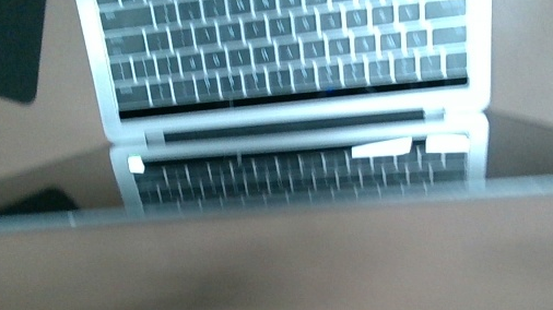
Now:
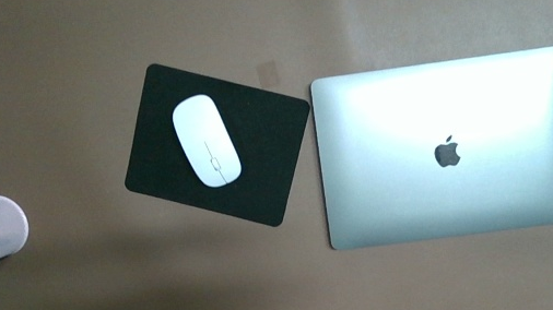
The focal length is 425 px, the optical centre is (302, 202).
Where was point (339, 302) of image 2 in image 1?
[130, 227]
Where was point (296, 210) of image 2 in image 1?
[54, 80]
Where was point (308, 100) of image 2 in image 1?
out of view
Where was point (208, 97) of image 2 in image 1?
out of view
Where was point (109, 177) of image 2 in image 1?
out of view
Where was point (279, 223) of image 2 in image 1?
[30, 99]
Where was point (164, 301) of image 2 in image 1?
out of view
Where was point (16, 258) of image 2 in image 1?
out of view
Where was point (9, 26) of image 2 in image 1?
out of view
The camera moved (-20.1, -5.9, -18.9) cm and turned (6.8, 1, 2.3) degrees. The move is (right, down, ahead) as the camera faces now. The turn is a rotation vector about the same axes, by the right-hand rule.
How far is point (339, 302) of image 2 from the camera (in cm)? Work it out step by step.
In image 1: (130, 227)
Lens distortion: small
Corrected for the turn = (130, 227) rotated by (-6.8, -1, -2.3) degrees = (121, 286)
Parallax in x = 121 − 339 = -218 px
Pixels from centre = 121 − 302 = -181 px
Depth = (focal length × move right − pixels from centre × move ahead) ÷ parallax = (425 × (-20.1) − (-181) × (-18.9)) ÷ (-218) = (-8542.5 − 3420.9) ÷ (-218) = -11963.4 ÷ (-218) = 54.9 cm
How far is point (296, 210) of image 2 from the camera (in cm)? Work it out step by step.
In image 1: (54, 80)
Lens distortion: small
Corrected for the turn = (54, 80) rotated by (-6.8, -1, -2.3) degrees = (47, 142)
Parallax in x = 47 − 296 = -249 px
Pixels from centre = 47 − 302 = -255 px
Depth = (focal length × move right − pixels from centre × move ahead) ÷ parallax = (425 × (-20.1) − (-255) × (-18.9)) ÷ (-249) = (-8542.5 − 4819.5) ÷ (-249) = -13362 ÷ (-249) = 53.7 cm
